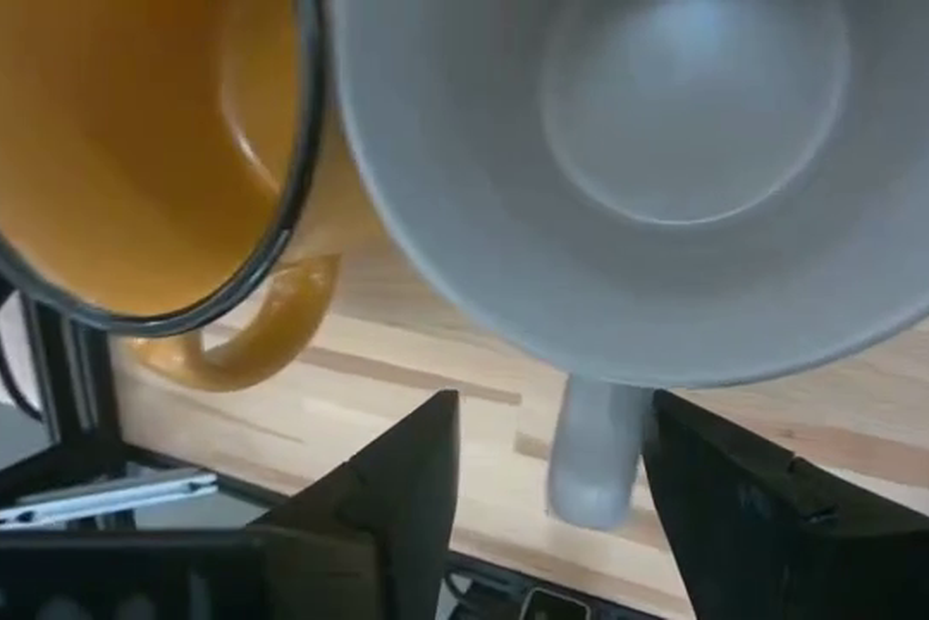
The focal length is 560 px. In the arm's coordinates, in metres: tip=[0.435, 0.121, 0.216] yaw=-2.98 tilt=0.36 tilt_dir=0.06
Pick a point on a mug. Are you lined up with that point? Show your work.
Mug: at (143, 135)
Going straight down, the gripper lands at: (549, 407)
Error right in the image ≈ -0.130 m
Error up in the image ≈ 0.050 m
Image right, in the arm's axes = (cos(yaw), sin(yaw)) = (cos(-2.98), sin(-2.98)) = (-0.987, -0.161)
Image up, in the arm's axes = (-sin(yaw), cos(yaw)) = (0.161, -0.987)
Move = error right × image right + error up × image up = -0.130 × (-0.987, -0.161) + 0.050 × (0.161, -0.987) = (0.136, -0.028) m
Goal = tip + move = (0.435, 0.121) + (0.136, -0.028) = (0.571, 0.093) m
Length of the move = √(0.136² + (-0.028)²) = 0.139 m
Lined up (within 0.02 m)? 0.139 ≥ 0.02, so no
